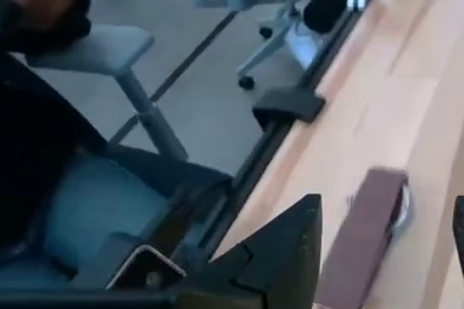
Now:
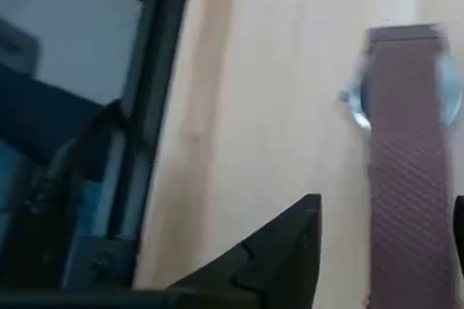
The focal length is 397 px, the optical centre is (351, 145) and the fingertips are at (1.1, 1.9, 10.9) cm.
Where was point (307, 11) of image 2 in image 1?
[346, 152]
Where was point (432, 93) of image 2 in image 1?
[394, 204]
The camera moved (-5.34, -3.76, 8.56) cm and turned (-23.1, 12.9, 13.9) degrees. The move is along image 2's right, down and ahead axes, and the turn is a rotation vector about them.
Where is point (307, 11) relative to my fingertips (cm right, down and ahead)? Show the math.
Match in image 1: (346, 152)
Lens distortion: small
Corrected for the turn = (346, 152) rotated by (23.1, -12.9, -13.9) degrees = (231, -4)
Shift in x = 231 - 307 = -76 px
Pixels from centre = 231 - 351 = -120 px
Depth = (focal length * move right - pixels from centre * move ahead) / shift = (397 * (-5.34) - (-120) * 8.56) / (-76) = (-2119.98 - (-1027.2)) / (-76) = -1092.78 / (-76) = 14.4 cm
Right of the camera = (x - centre x) * depth / focal length = (307 - 351) * 14.4 / 397 = -1.6 cm
Down from the camera = (y - centre y) * depth / focal length = (11 - 145) * 14.4 / 397 = -4.9 cm
From the fingertips = (right, down, depth) - fingertips = (-1.6, -4.9, 14.4) - (1.1, 1.9, 10.9) = (-2.7, -6.8, 3.5) cm
Would closing now pinch that exact spot? no
